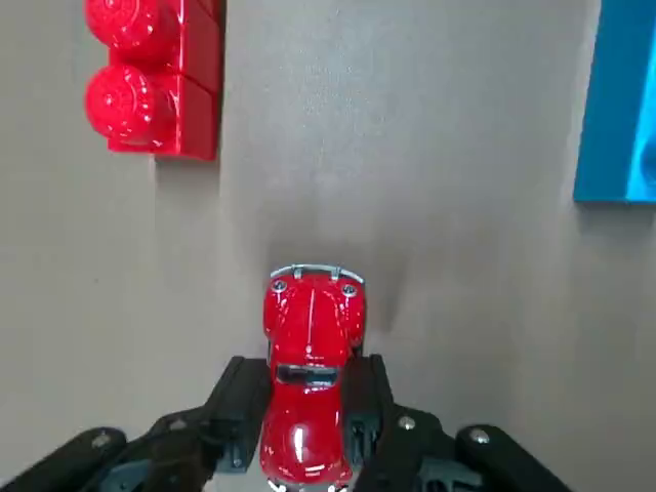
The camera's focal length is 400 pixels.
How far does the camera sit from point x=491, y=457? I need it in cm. Approximately 8.8 cm
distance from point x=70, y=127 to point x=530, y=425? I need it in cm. Approximately 27.1 cm
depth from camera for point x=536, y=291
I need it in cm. Approximately 18.6 cm
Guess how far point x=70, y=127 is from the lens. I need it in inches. Approximately 7.6 in
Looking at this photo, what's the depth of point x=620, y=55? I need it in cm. Approximately 15.2 cm
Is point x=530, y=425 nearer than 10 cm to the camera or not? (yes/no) No
